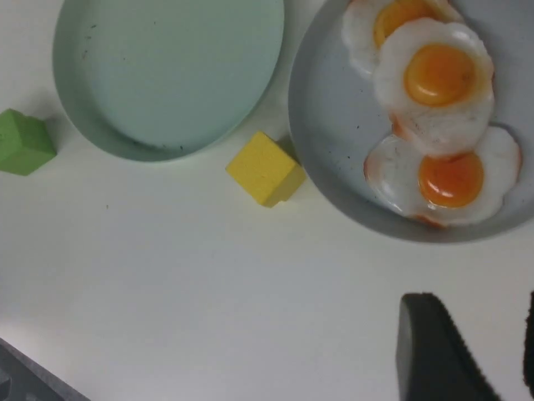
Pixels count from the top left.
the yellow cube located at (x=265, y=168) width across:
4.6 cm
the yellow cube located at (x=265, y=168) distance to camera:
31.7 cm
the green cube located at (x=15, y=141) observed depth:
37.5 cm
